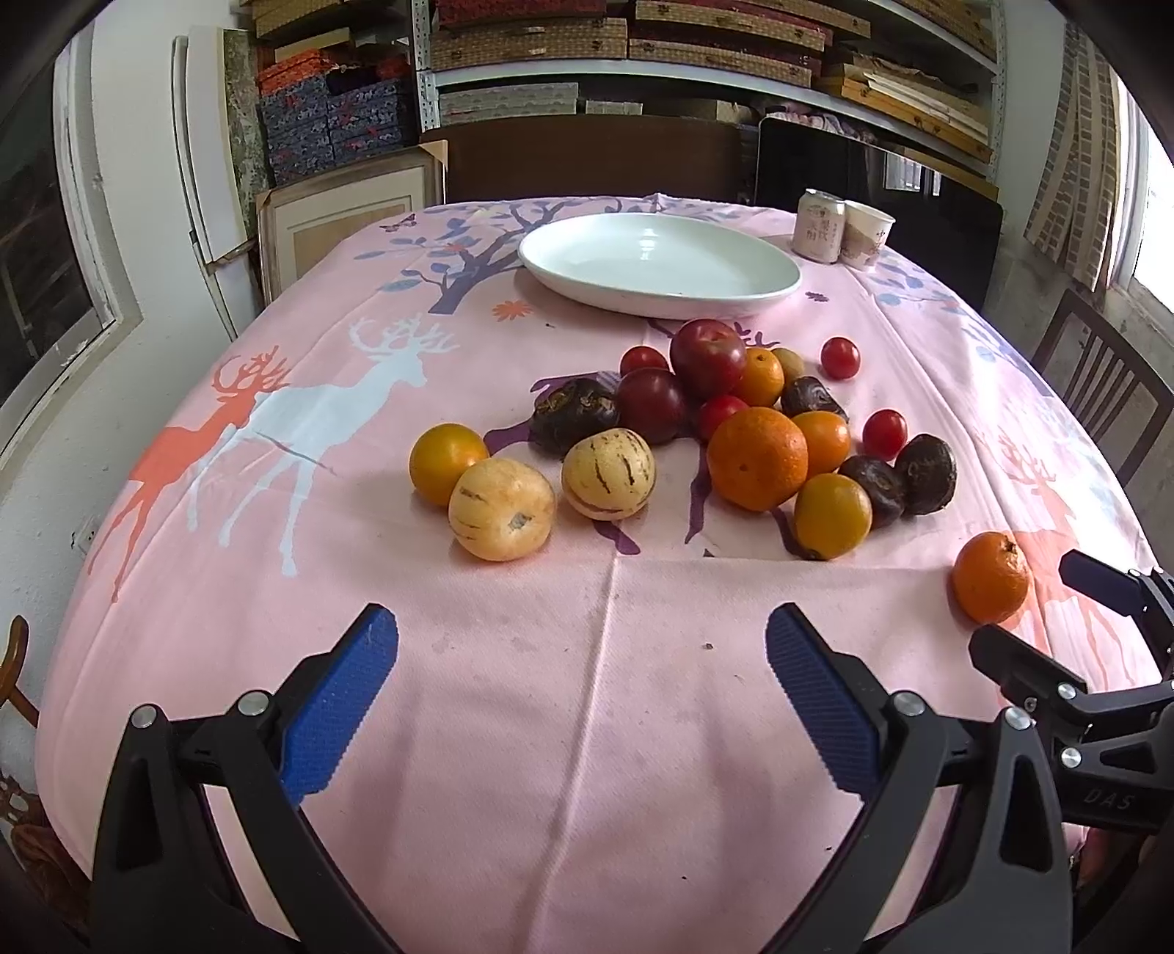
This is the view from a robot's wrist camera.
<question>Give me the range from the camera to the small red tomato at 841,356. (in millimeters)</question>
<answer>The depth is 269 mm.</answer>
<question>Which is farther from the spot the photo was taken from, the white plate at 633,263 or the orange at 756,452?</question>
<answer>I think the white plate.</answer>
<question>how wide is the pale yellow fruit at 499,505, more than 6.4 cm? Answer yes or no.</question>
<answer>no</answer>
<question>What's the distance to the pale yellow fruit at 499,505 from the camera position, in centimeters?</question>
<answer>Looks like 16.3 cm.</answer>
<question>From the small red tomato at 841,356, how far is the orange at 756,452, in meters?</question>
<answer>The distance is about 0.160 m.</answer>
